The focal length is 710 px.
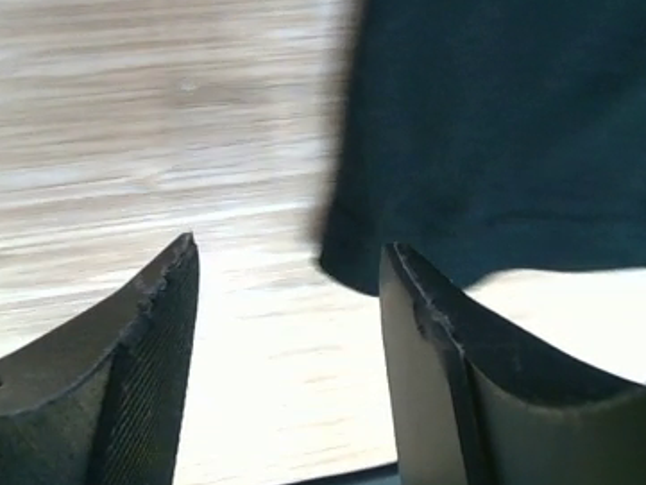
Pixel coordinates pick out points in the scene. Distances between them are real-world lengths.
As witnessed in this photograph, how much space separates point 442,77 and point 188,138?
0.215 ft

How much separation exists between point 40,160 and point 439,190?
0.343ft

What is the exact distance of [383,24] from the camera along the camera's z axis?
16.4 cm

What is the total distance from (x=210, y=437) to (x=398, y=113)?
0.12 m

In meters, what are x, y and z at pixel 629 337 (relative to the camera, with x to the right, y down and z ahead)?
(0.110, 0.034, 0.259)

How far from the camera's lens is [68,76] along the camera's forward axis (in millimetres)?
153

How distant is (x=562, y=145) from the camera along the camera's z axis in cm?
19.7

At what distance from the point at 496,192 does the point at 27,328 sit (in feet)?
0.44

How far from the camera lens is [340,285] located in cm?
20.9

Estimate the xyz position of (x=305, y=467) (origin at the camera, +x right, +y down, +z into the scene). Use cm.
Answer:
(-0.6, 7.8, 25.3)

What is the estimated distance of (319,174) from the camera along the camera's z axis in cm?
18.5

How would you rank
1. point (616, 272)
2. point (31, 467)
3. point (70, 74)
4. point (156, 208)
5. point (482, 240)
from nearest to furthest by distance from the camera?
point (31, 467)
point (70, 74)
point (156, 208)
point (482, 240)
point (616, 272)

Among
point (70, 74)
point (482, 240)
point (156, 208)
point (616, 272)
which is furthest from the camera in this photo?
point (616, 272)

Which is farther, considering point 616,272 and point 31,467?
point 616,272

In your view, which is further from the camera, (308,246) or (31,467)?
(308,246)

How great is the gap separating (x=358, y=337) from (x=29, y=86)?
0.12m

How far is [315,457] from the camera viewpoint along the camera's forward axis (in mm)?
251

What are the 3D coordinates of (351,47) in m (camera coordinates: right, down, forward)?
(0.007, -0.047, 0.166)

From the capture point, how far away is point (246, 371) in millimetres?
219

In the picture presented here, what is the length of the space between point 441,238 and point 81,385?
0.472ft

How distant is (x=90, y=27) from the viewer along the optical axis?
5.84 inches

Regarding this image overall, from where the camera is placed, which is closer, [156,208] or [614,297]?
[156,208]

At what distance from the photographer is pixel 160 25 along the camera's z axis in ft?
0.50
